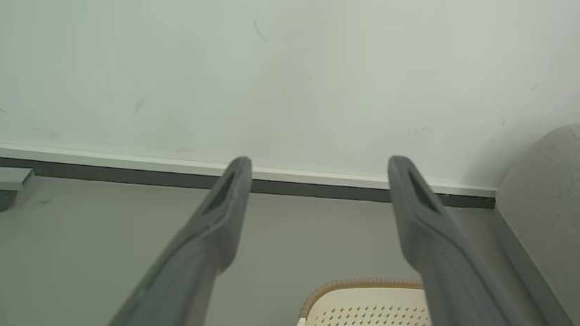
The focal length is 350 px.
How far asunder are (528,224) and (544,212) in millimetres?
42

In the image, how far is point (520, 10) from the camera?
0.595 metres

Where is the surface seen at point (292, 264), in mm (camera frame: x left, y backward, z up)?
(-6, -660, -193)

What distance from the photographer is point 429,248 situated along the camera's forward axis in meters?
0.081

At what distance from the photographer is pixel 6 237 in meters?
0.615

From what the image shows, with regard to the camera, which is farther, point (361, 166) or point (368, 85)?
point (361, 166)

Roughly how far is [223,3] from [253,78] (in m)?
0.139

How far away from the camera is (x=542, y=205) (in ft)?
1.971

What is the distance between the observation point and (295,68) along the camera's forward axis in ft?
2.102

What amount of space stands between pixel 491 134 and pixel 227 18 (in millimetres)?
614

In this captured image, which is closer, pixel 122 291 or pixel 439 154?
pixel 122 291

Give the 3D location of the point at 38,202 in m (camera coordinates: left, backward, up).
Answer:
(0.486, -0.686, -0.076)

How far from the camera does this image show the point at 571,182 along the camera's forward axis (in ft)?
1.811

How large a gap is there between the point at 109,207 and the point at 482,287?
74.9 centimetres

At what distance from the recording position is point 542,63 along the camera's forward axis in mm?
654

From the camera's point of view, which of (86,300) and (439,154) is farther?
(439,154)

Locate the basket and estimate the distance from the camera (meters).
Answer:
(358, 324), 0.515 meters

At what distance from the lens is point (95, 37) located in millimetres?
592
